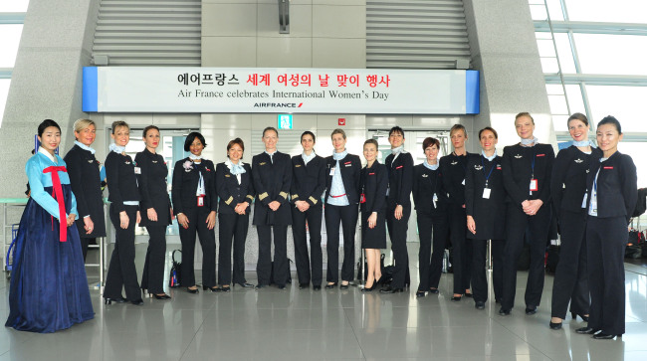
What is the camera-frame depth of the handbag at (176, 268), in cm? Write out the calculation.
Edges: (175, 249), (175, 288)
Real size parallel to the image plane ≈ 40.8 cm
Size in pixels = 288 - 249 = 39 px
Focal length ≈ 540 px
Distance = focal length * real size / size in pixels = 540 * 40.8 / 39 = 564.9 cm
